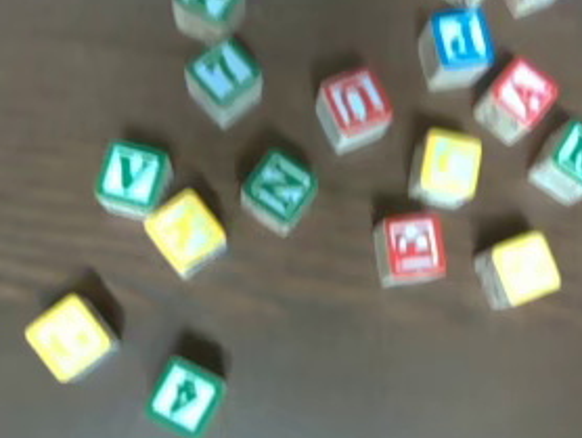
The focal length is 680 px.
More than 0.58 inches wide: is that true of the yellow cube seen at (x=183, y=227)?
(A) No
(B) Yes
(B) Yes
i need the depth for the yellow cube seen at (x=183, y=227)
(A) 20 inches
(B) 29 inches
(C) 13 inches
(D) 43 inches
(C) 13 inches
